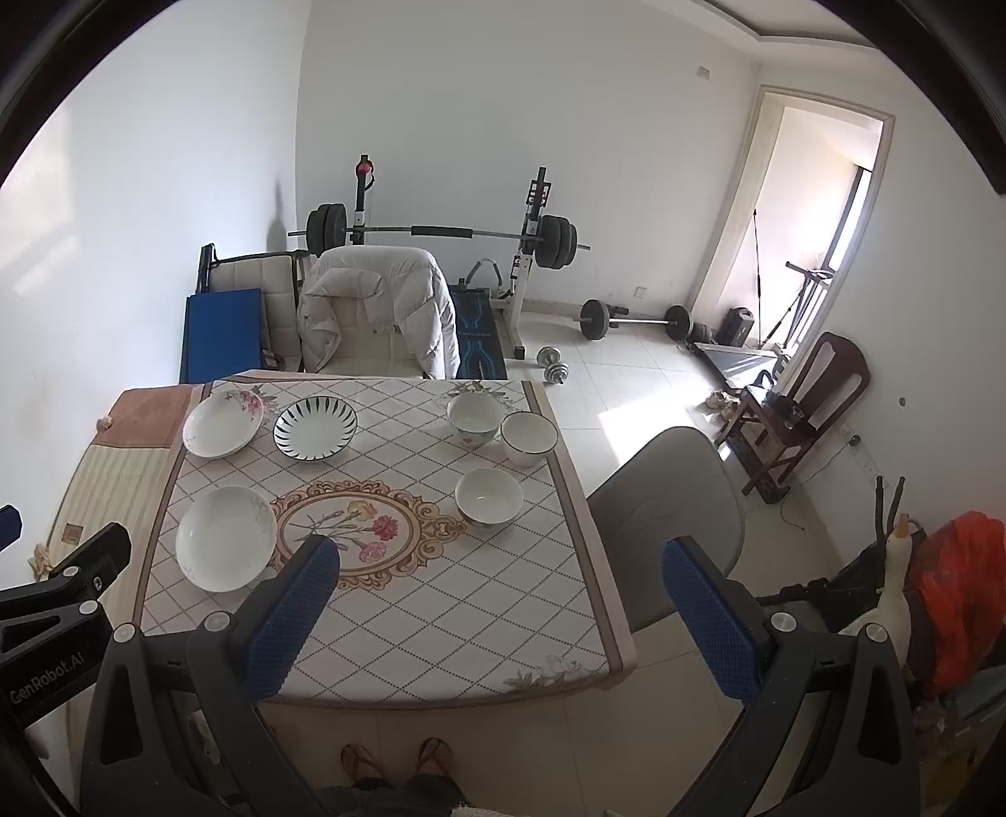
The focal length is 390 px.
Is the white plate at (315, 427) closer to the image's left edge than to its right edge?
yes

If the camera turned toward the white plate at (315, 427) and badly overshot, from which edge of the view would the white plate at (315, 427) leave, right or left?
right

